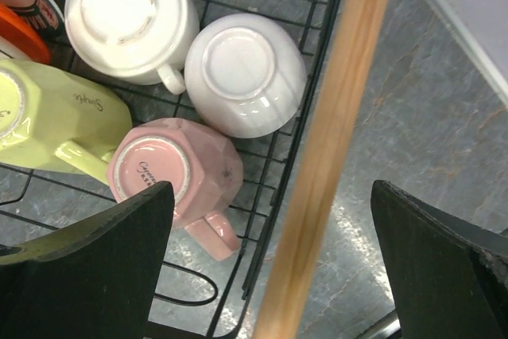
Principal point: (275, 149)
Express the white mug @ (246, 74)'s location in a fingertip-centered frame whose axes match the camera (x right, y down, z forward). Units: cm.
[-2.2, -7.6, 12.2]
